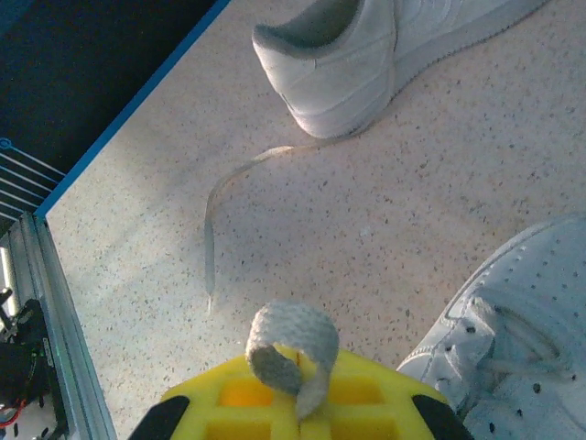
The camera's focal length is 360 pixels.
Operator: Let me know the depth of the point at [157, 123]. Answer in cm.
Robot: Estimated at 51.9 cm.
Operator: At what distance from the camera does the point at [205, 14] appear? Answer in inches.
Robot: Approximately 24.4 in.
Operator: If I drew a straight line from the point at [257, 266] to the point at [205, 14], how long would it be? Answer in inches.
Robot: About 20.2 in.
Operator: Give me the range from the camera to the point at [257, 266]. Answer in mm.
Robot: 325 mm.
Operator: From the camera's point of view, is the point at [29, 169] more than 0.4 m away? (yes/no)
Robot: Yes
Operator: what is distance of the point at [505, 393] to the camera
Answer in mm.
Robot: Close to 144 mm.
